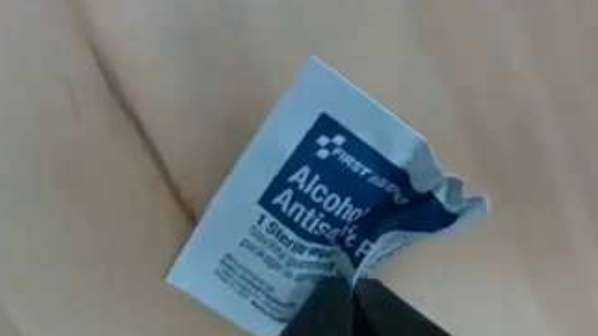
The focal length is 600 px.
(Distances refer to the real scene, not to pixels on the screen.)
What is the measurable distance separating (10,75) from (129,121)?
2.1cm

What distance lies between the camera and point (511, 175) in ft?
0.36

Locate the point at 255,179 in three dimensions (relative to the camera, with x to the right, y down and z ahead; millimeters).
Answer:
(-8, 2, 107)

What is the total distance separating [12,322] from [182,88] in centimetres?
5.4

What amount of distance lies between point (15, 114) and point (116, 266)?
31 mm

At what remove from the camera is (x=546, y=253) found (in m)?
0.12

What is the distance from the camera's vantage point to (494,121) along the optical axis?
0.356 feet

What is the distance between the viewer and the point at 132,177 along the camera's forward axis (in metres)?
0.11

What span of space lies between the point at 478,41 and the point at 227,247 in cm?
5.7

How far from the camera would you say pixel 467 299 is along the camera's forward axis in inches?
4.55

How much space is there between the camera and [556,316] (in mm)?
118

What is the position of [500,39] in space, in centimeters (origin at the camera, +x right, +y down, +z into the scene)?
(3.5, -2.2, 10.6)

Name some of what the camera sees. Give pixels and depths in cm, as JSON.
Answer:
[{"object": "white alcohol-pad packet", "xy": [305, 199], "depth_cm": 10.6}]

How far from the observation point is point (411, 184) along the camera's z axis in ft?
0.35

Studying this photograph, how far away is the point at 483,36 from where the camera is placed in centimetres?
10.5
